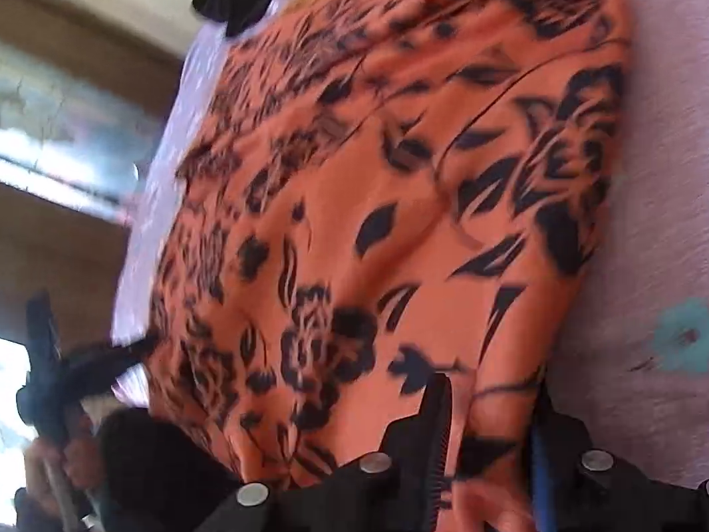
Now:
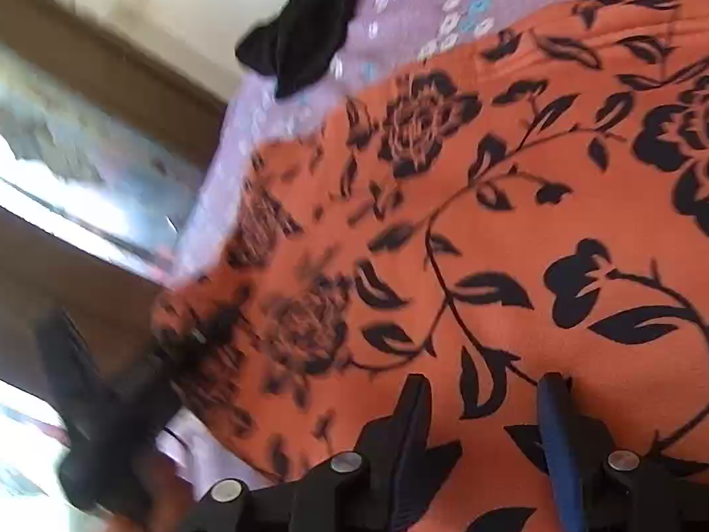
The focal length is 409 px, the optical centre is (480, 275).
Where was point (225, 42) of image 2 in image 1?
[179, 2]
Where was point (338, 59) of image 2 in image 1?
[275, 2]
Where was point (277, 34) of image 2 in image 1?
out of view
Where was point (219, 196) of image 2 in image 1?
[179, 126]
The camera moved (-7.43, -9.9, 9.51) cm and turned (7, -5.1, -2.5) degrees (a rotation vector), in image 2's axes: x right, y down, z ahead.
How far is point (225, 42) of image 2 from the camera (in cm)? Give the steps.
Match in image 1: (179, 2)
Lens distortion: too large to triangulate
Depth by eye ~ 90.9 cm
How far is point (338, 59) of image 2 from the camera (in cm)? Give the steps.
Match in image 1: (275, 2)
Lens distortion: too large to triangulate
Depth by eye ~ 43.7 cm
